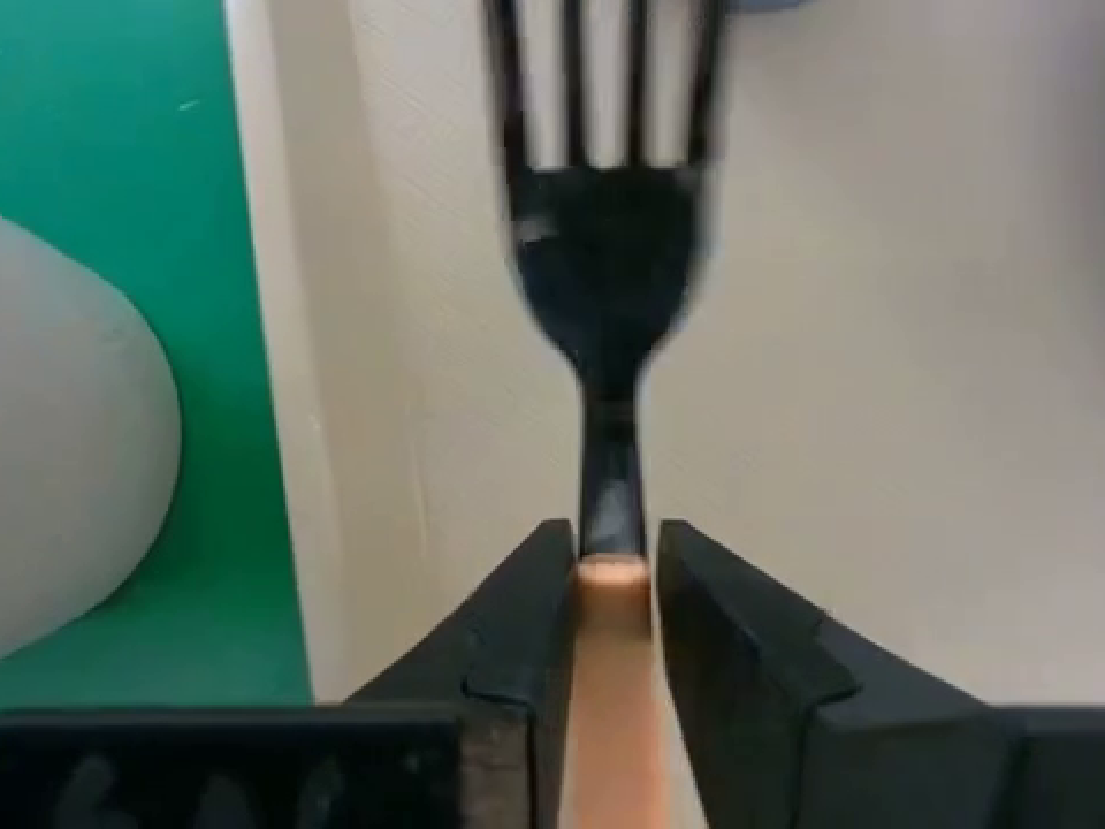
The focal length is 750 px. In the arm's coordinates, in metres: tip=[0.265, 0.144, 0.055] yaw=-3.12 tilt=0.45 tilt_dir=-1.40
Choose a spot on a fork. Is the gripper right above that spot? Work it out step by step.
Fork: pixel (604, 222)
Spot straight below the gripper: (616, 552)
Gap right in the image ≈ -0.001 m
Gap up in the image ≈ 0.044 m
Image right, in the arm's axes = (cos(yaw), sin(yaw)) = (cos(-3.12), sin(-3.12)) = (-1.000, -0.022)
Image up, in the arm's axes = (-sin(yaw), cos(yaw)) = (0.022, -1.000)
Move = gap right × image right + gap up × image up = -0.001 × (-1.000, -0.022) + 0.044 × (0.022, -1.000) = (0.002, -0.044) m
Goal = tip + move = (0.265, 0.144) + (0.002, -0.044) = (0.267, 0.100) m
Length of the move = √(0.002² + (-0.044)²) = 0.044 m
Lined up (within 0.02 m)? 0.044 ≥ 0.02, so no
